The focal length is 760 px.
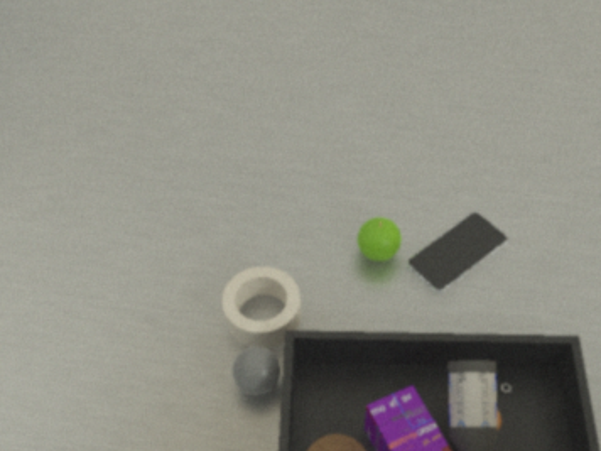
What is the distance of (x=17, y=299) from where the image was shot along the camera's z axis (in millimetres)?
1167

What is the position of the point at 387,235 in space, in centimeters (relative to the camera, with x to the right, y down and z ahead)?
(13.1, 1.6, 114.9)

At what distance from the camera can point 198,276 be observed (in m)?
1.185

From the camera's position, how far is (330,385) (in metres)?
1.060

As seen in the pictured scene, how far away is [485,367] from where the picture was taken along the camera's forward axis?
0.945m

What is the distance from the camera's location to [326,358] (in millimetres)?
1072

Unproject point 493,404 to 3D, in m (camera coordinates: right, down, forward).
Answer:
(0.244, 0.226, 0.941)

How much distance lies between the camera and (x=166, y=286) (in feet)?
3.855

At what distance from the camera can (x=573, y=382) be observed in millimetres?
997

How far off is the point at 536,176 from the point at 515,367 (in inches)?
14.65

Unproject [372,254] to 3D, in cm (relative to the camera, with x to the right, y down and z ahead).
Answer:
(10.9, 4.4, 115.8)

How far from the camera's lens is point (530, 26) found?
60.24 inches

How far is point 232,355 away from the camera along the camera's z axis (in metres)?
1.098
